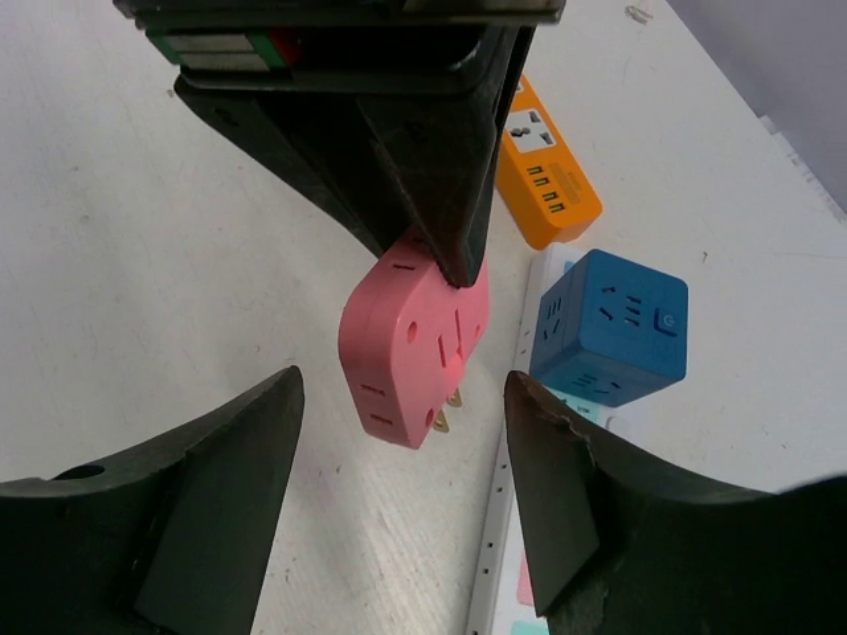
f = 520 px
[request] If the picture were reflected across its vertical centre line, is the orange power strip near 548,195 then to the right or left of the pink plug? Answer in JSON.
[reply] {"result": "left"}
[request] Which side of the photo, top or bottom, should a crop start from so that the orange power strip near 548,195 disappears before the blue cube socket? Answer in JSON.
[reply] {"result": "top"}
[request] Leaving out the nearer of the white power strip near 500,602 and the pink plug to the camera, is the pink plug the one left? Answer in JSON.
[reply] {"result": "no"}
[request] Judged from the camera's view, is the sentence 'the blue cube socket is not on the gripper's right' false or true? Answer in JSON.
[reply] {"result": "false"}
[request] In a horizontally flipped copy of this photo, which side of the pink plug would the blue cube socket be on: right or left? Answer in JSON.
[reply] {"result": "left"}
